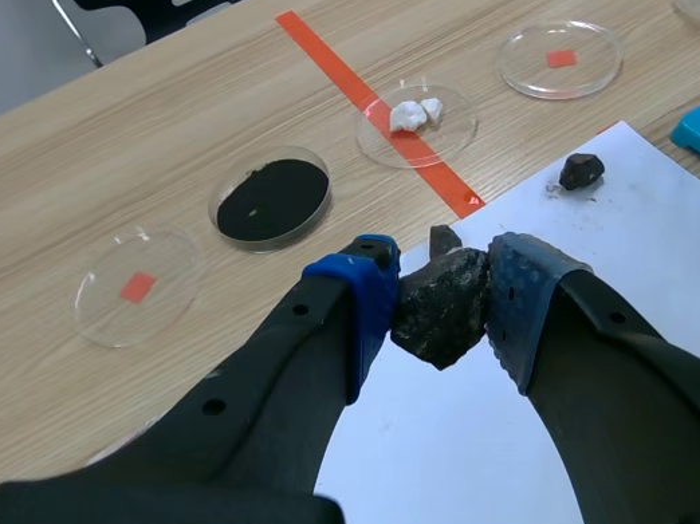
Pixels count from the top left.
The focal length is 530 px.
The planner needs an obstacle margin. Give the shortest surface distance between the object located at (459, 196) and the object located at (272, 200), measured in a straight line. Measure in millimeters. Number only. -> 51
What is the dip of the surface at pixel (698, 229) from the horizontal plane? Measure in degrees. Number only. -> 0
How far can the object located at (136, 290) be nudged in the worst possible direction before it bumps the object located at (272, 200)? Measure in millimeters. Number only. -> 55
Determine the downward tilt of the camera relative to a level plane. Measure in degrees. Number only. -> 53
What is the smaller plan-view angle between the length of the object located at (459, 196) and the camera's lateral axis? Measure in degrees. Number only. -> 62
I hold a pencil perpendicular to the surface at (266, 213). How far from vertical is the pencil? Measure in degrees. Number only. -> 2
